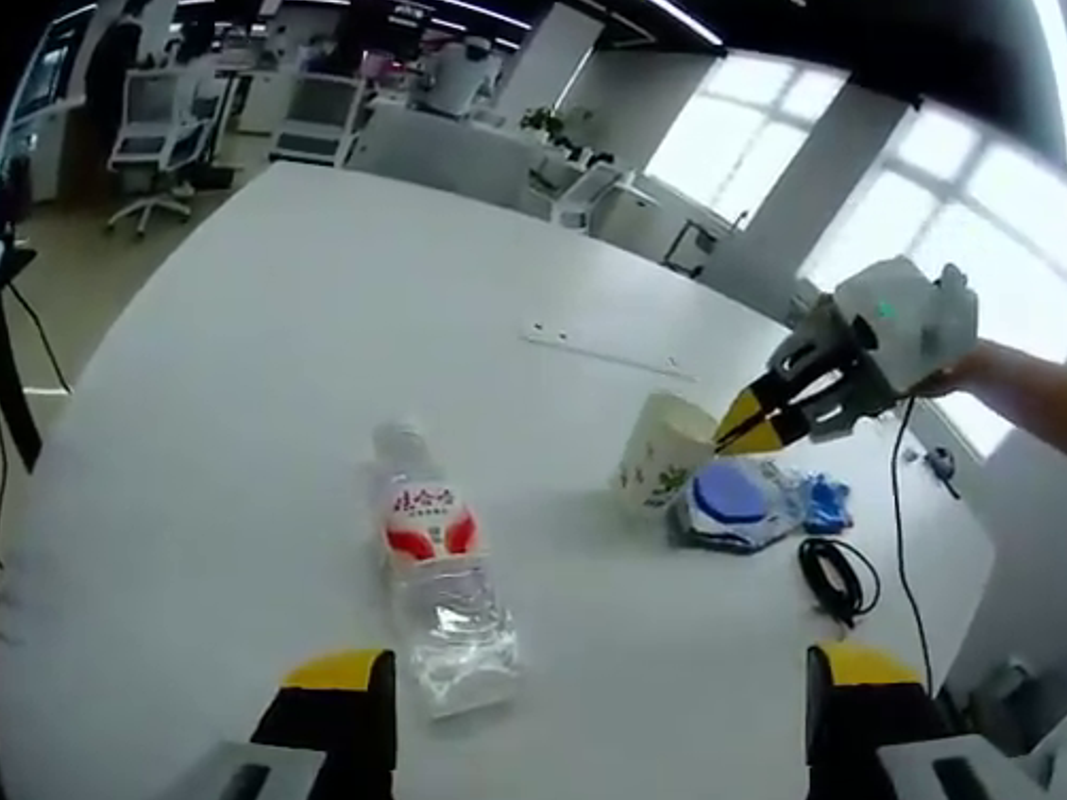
Would a leftward swipe starting at the paper cup near (670, 439), as seen by the camera, head toward the bottle near (453, 626)?
1. yes 2. no
1
Which of the bottle near (453, 626) or the paper cup near (670, 439) could the wrist camera touch with a shorter straight move?
1. the bottle 2. the paper cup
1
To crop this photo so the paper cup near (670, 439) is cut out but the bottle near (453, 626) stays in, which side should be trimmed: left or right?
1. right 2. left
1
With y pointing up, when moving the mouse from the paper cup near (670, 439) to the bottle near (453, 626), is the vertical offset positive or negative?
1. positive 2. negative
2
Is it correct to say that the paper cup near (670, 439) sits farther from the camera than the bottle near (453, 626)?
1. yes 2. no
1
